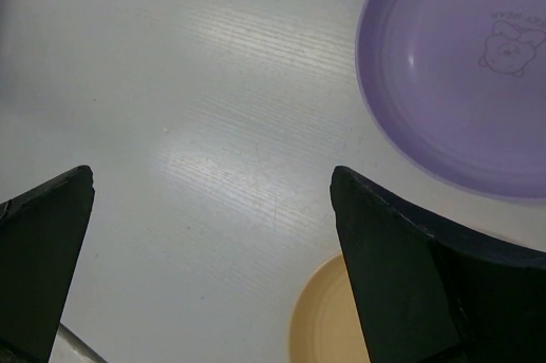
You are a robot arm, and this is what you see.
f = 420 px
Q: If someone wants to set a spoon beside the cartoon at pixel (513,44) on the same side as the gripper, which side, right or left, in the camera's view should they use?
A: left
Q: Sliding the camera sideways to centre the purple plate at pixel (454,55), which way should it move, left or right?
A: right
